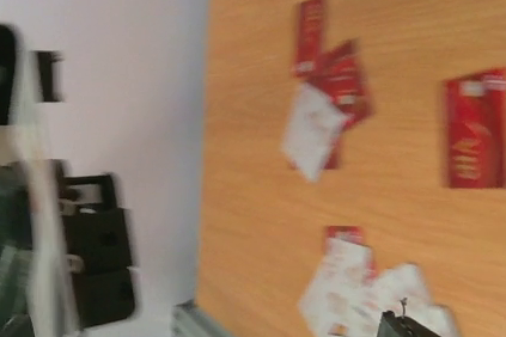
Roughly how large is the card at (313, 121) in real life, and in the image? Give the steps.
True size ≈ 8.7 cm
Endpoints: (293, 163), (326, 96)
Size in the image = √((326 − 293)² + (163 − 96)²) = 75 px
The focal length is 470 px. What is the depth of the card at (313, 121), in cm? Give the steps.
Distance = focal length × true size / size in the image = 470 × 8.7 / 75 = 54.5 cm
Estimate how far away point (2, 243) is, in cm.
11.5
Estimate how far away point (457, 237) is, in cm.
35.7
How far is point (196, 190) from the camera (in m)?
0.87
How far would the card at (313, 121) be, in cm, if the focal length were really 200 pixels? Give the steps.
Distance = focal length × true size / size in the image = 200 × 8.7 / 75 = 23.2 cm
